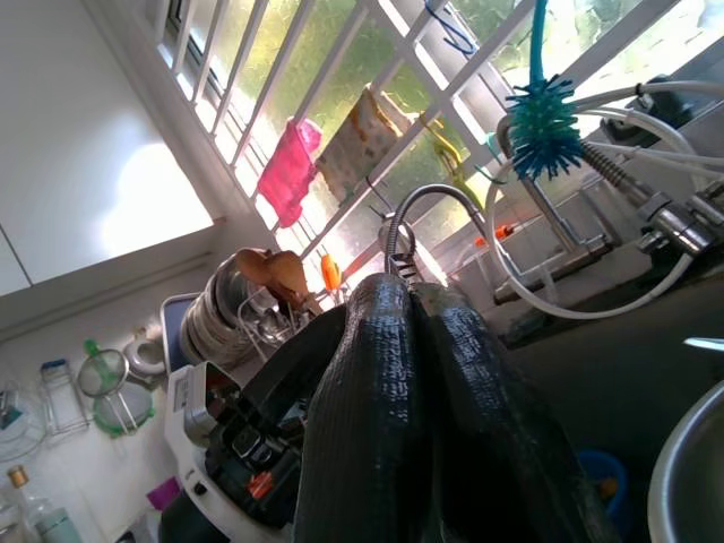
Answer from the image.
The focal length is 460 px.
Is the gap between the camera and the spot at pixel column 233, row 162 smaller than 20 inches?
(a) Yes (b) No
Answer: b
Checking: how far is the spot at pixel column 669, row 18 from my camera right now?
(a) 19.2 inches (b) 9.6 inches (c) 4.8 inches
Answer: a
What depth does the camera see the spot at pixel column 560, row 252 at?
(a) 22.4 inches (b) 31.5 inches
Answer: a
